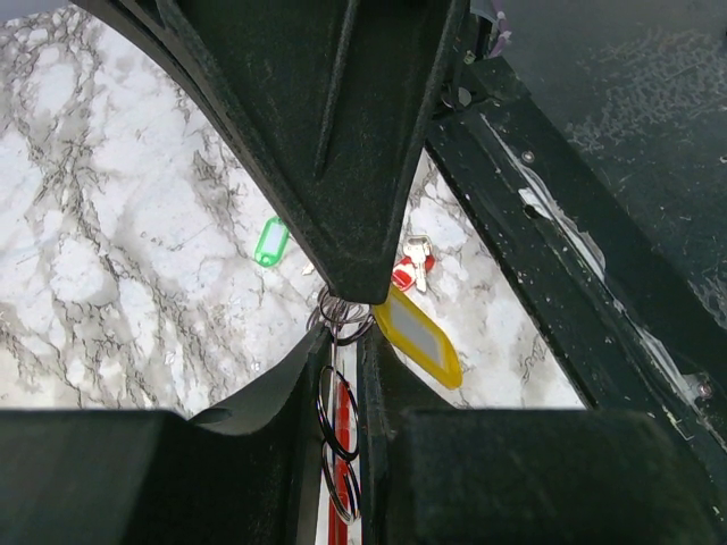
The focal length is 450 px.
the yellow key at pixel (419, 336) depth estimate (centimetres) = 14.6
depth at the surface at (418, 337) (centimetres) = 14.5
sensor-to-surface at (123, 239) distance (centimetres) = 39.2
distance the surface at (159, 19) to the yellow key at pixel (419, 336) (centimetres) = 10.8
